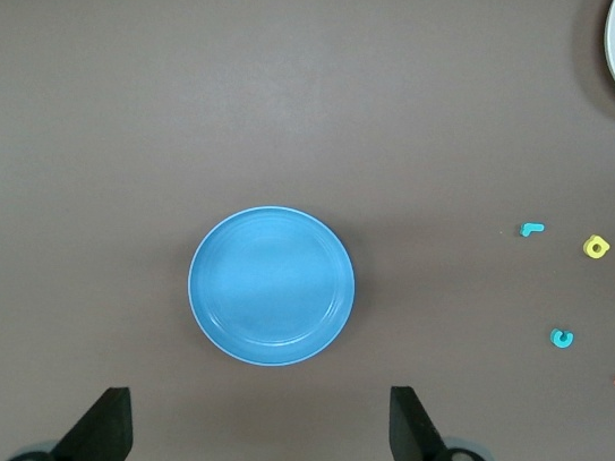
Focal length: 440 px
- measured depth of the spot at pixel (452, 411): 58.4 cm.
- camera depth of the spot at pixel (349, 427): 58.2 cm.
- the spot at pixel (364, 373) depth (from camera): 57.0 cm.
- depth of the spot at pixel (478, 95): 51.8 cm.
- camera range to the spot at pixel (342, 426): 58.1 cm.
